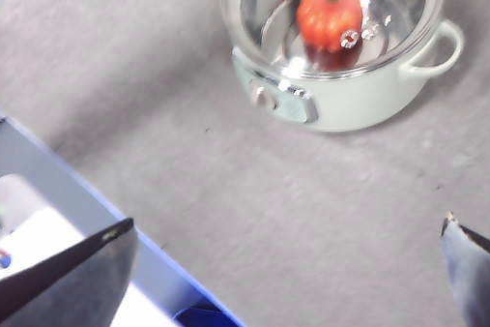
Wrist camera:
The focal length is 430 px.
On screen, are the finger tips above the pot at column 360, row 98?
No.
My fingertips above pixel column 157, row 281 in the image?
Yes.
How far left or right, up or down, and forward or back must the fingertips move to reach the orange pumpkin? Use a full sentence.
Getting the fingertips onto the orange pumpkin requires moving 0.05 m to the right, 0.03 m up and 0.40 m forward.
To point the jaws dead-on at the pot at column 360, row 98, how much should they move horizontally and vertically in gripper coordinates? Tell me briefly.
Move 0.07 m to the right and 0.05 m down.
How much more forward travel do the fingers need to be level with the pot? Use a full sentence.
For the fingertips to be even with the pot, the arm must advance 0.33 m.
